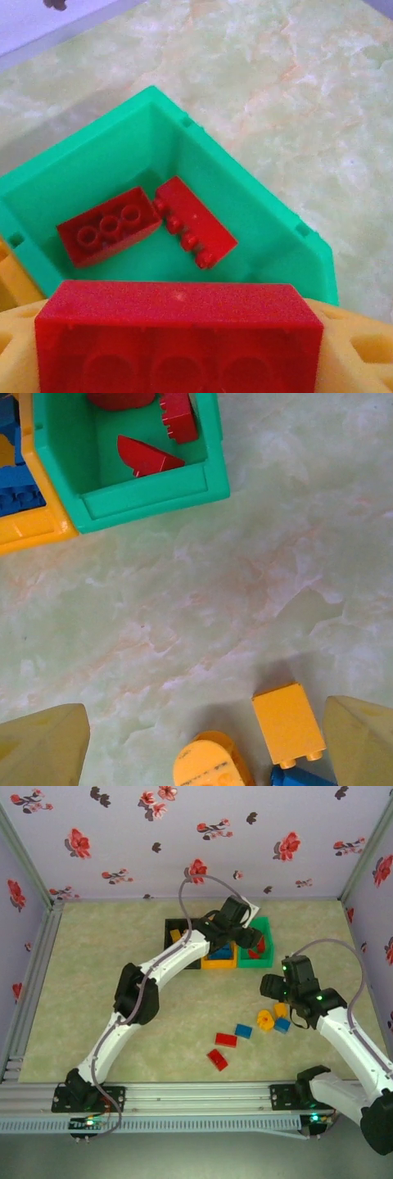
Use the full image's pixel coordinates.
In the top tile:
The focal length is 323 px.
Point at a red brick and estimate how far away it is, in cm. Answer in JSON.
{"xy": [178, 328], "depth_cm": 6.4}
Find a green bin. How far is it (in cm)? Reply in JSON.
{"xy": [256, 200], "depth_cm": 17.6}
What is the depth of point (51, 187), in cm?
18.6
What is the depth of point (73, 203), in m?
0.216
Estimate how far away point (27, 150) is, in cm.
26.3
